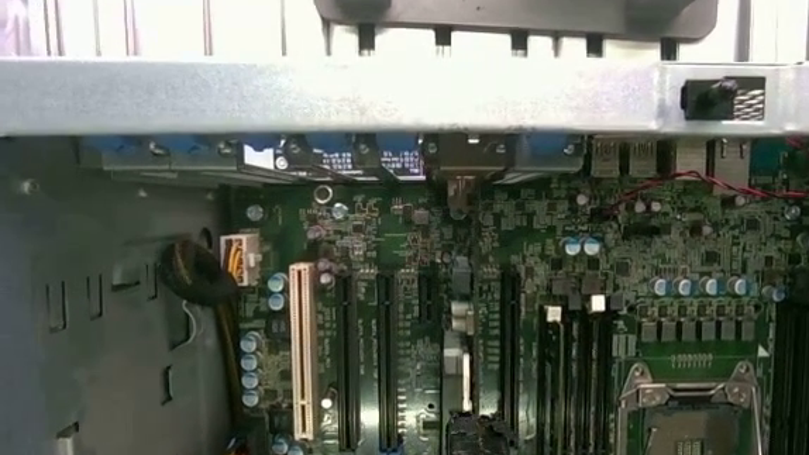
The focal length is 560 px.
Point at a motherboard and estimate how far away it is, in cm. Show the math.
Position in the image: (587, 303)
Opposite edges: (241, 324), (775, 332)
Apparent size = √((775 - 241)² + (332 - 324)²) = 534 px
Physical size ≈ 27.4 cm
Distance = focal length × physical size / apparent size = 560 × 27.4 / 534 = 28.7 cm
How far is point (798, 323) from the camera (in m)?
0.282
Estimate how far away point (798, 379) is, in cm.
28.5
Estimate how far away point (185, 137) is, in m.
0.150
